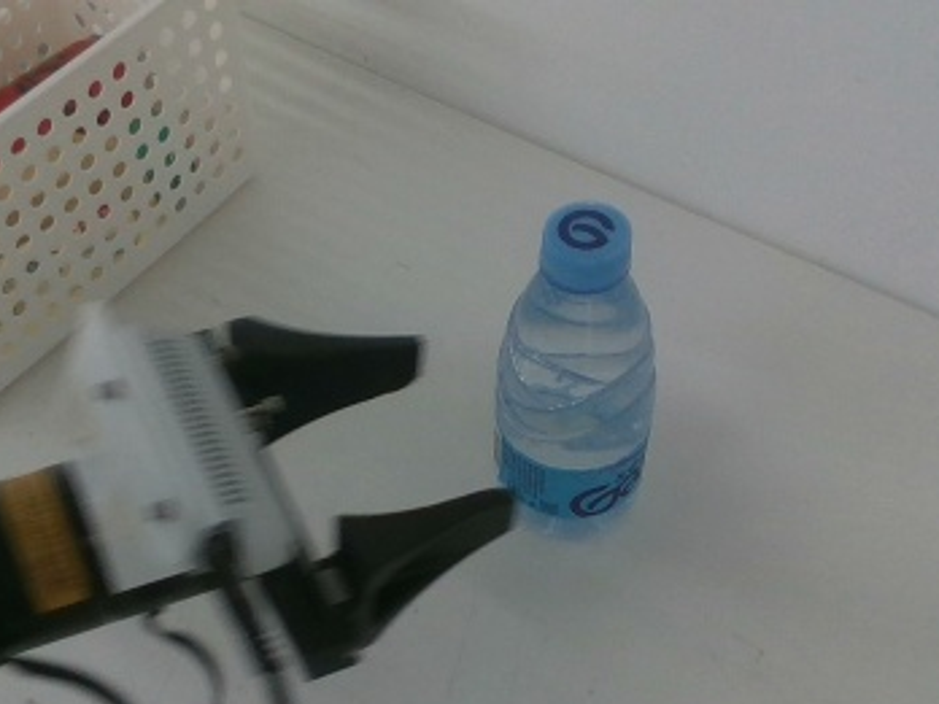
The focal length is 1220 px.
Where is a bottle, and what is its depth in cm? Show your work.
Position in the image: (576, 378)
Edge pixels: (500, 369), (654, 369)
Span in the image = 654 − 500 = 154 px
True span ≈ 6.1 cm
Distance = focal length × true span / span in the image = 1220 × 6.1 / 154 = 48.3 cm
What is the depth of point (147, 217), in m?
0.64
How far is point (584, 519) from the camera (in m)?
0.55
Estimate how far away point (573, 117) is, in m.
0.67
